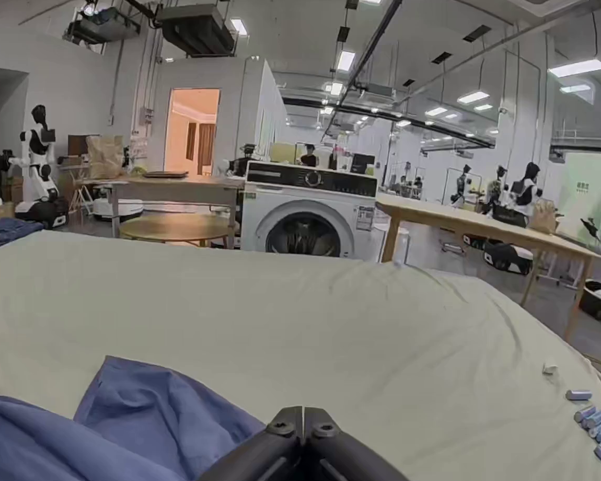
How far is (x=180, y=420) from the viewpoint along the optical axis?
0.248 metres

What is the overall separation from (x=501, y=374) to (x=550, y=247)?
138.0 cm

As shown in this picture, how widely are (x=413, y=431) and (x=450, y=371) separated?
6.16 inches

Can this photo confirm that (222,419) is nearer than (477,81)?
Yes

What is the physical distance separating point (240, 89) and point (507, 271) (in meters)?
5.770

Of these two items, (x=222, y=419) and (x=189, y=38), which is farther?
(x=189, y=38)

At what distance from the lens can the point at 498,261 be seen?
11.198 ft

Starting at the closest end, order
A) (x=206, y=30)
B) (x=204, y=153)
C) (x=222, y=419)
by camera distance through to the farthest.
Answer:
1. (x=222, y=419)
2. (x=206, y=30)
3. (x=204, y=153)

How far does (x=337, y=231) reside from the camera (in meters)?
1.330

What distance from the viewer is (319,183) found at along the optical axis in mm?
1268

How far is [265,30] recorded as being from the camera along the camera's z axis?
7012mm

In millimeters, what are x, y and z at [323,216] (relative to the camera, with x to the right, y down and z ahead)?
(100, -108, 1310)

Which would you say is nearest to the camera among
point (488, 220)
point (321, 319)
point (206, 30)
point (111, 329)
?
point (111, 329)

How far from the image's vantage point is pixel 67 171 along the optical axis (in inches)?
140.79

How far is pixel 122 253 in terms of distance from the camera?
76.4 cm

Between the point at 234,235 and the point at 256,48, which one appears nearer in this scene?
the point at 234,235

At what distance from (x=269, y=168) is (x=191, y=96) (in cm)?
584.7

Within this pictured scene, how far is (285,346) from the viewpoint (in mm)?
428

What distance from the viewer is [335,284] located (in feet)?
2.288

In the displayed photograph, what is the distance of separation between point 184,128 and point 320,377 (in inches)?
278.62

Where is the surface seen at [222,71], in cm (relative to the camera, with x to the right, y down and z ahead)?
(-159.5, -355.1, 547.3)

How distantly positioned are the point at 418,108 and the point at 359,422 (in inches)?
345.51

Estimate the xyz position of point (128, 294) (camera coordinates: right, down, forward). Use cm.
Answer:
(-34.6, 9.9, 52.7)
